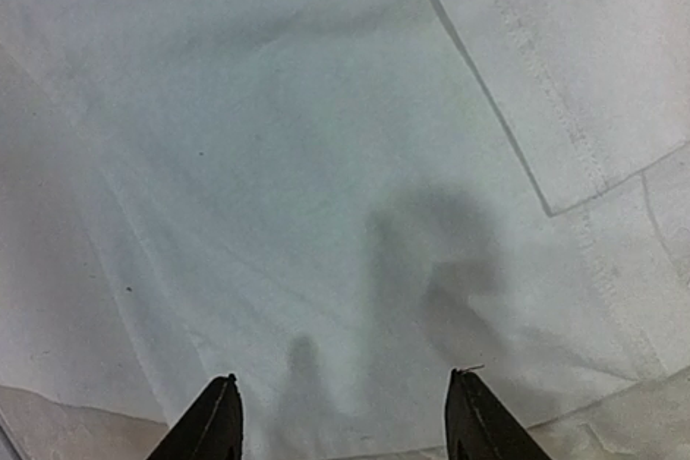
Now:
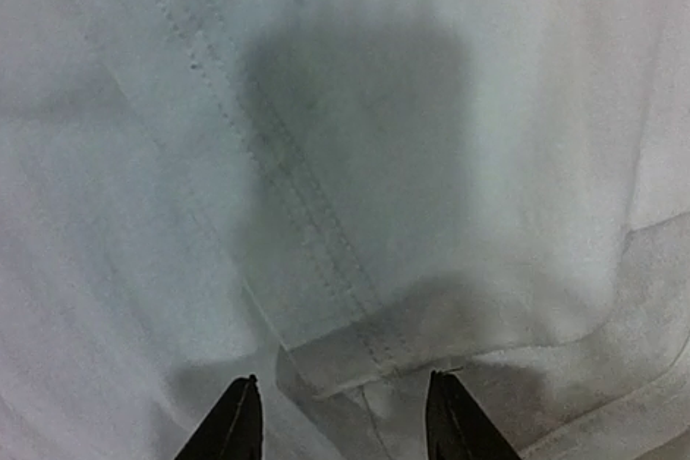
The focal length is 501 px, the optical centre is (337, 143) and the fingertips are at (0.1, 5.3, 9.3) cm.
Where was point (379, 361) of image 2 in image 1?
[593, 175]
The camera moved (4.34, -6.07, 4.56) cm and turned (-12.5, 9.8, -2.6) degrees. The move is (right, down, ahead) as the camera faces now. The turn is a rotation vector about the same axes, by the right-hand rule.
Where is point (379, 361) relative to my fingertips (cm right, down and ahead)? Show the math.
Match in image 1: (593, 175)
Lens distortion: large, but it has little effect on this depth
Without the rotation = (593, 175) rotated by (12.5, -9.8, 2.6) degrees = (495, 75)
Parallax in y = 75 - 361 = -286 px
Pixels from centre = 75 - 143 = -68 px
Depth = (focal length * move down - pixels from centre * move ahead) / parallax = (501 * (-6.07) - (-68) * 4.56) / (-286) = (-3041.07 - (-310.08)) / (-286) = -2730.99 / (-286) = 9.5 cm
Right of the camera ≈ 0.8 cm
Down from the camera ≈ 4.5 cm
Offset = (right, down, depth) - fingertips = (0.8, 4.5, 9.5) - (0.1, 5.3, 9.3) = (0.7, -0.8, 0.2) cm
Is that point where the fingertips would close? maybe
